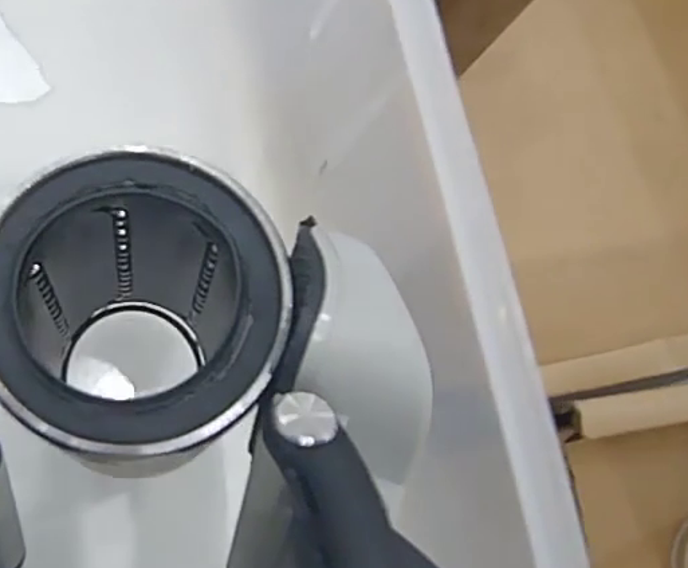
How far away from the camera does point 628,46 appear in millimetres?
282

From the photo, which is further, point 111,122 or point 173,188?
point 111,122

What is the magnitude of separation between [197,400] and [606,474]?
0.557 feet

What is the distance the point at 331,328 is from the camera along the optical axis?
0.101 m

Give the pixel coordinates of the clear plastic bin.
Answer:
(443, 40)

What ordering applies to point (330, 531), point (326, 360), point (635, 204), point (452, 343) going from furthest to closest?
1. point (635, 204)
2. point (452, 343)
3. point (326, 360)
4. point (330, 531)

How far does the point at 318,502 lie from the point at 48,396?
0.042m

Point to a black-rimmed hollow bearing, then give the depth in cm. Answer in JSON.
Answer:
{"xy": [130, 175], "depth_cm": 10.5}

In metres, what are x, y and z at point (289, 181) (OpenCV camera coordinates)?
(-0.016, -0.028, 0.183)

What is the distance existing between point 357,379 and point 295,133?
0.299ft

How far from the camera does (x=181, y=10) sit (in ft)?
0.442

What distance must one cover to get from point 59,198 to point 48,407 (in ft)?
0.117

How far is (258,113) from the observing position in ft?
0.591

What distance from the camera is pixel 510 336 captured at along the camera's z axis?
11.4 cm

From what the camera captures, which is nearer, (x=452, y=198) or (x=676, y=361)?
(x=452, y=198)

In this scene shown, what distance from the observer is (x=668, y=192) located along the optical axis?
0.876 feet

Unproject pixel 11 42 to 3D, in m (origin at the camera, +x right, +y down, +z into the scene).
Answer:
(-0.071, -0.053, 0.125)

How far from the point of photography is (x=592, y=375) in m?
0.155

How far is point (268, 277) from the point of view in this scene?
0.343 ft
